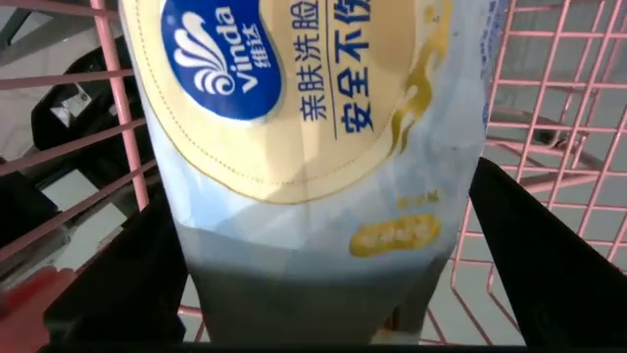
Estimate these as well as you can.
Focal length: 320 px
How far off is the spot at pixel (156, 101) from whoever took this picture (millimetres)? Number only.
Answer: 57
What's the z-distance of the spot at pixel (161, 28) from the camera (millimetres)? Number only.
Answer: 53
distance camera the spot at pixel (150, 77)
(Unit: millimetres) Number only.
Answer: 56
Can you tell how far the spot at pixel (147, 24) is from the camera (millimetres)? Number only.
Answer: 53
